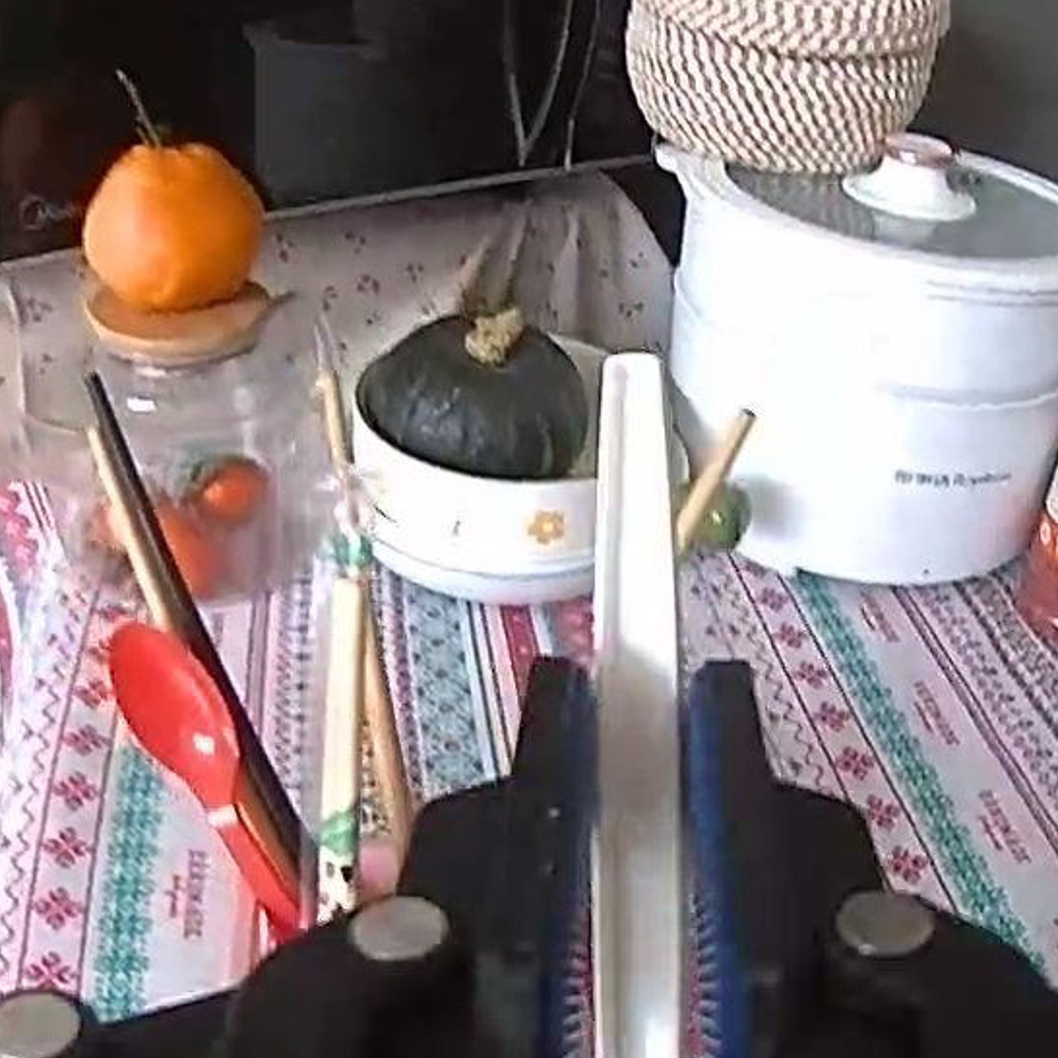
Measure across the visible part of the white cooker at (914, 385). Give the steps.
True size ≈ 21.7 cm
Edges: (904, 138), (923, 581)
Size in the image = √((923 - 904)² + (581 - 138)²) = 443 px
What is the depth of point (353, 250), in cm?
71.5
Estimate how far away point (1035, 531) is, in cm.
57.9
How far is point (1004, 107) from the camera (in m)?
0.785
